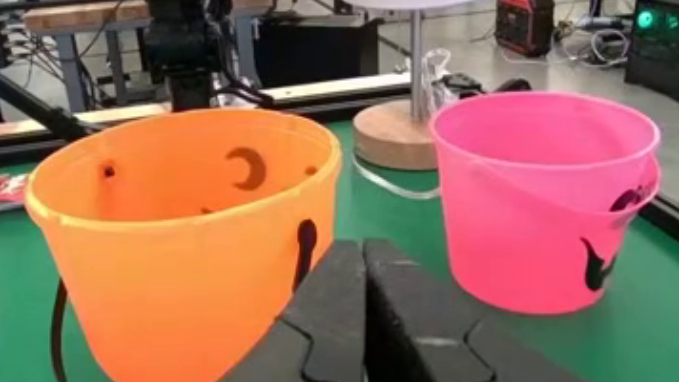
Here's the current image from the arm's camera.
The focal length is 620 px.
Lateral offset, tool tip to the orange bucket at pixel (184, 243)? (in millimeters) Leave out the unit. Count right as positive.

-63

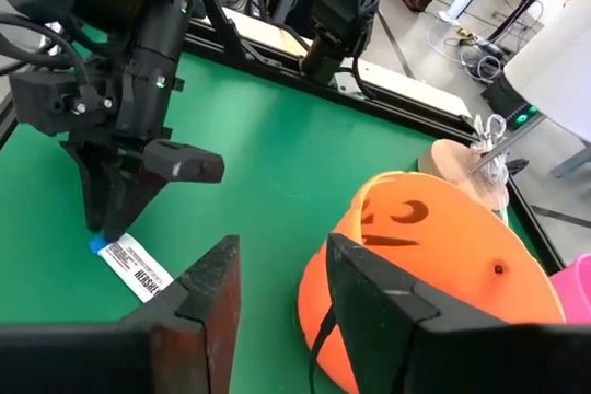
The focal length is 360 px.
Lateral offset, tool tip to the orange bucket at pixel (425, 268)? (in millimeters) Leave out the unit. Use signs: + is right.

164

